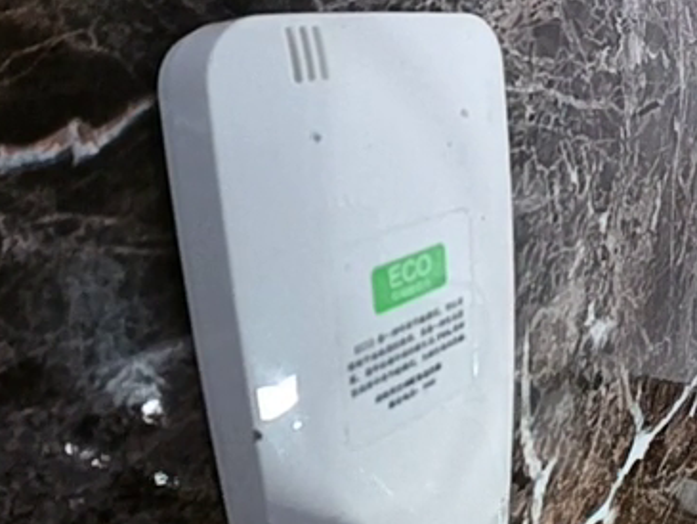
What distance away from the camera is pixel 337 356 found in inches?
3.40

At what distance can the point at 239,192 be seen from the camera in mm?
74

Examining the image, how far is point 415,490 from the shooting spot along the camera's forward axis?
0.335ft

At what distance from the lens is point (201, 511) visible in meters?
0.097

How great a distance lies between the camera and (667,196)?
19.6 centimetres

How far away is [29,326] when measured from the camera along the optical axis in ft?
0.247

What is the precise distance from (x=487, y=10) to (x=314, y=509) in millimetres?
99

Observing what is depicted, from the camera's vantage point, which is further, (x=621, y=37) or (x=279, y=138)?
(x=621, y=37)

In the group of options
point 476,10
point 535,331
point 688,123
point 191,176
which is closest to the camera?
point 191,176

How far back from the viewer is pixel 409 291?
9.3cm

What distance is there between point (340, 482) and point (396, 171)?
45mm

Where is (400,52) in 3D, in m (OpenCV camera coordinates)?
(0.007, -0.028, 0.085)

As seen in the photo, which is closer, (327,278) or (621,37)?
(327,278)

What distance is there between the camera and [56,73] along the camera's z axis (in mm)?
73

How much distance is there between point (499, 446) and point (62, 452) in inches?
2.96

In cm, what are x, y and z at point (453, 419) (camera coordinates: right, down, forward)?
(1.7, 2.6, 10.5)

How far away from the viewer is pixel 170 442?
0.300ft

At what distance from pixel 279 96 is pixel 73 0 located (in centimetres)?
3.0

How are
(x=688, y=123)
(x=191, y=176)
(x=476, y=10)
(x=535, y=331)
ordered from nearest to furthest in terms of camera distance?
1. (x=191, y=176)
2. (x=476, y=10)
3. (x=535, y=331)
4. (x=688, y=123)

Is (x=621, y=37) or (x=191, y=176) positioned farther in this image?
(x=621, y=37)

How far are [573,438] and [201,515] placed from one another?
0.116 meters

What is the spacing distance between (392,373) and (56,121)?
57 mm

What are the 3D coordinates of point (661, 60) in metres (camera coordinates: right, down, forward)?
(0.099, -0.061, 0.183)
